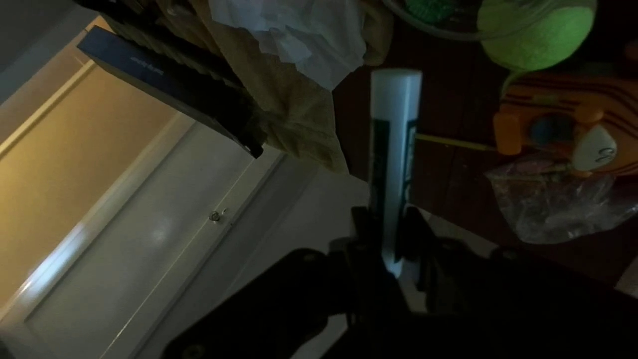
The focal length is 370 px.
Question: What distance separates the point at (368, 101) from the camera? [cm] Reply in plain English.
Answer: The point at (368, 101) appears at a camera distance of 47.6 centimeters.

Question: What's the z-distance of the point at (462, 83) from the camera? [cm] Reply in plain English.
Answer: The point at (462, 83) sits 35.5 centimeters from the camera.

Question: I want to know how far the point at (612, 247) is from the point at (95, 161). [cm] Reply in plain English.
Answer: In the real scene, the point at (612, 247) and the point at (95, 161) are separated by 244.3 centimeters, point to point.

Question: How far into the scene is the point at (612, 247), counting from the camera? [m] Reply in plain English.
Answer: The range from the camera to the point at (612, 247) is 0.431 meters.

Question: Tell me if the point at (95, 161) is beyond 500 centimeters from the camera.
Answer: nope

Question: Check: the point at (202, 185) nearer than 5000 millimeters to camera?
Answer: yep

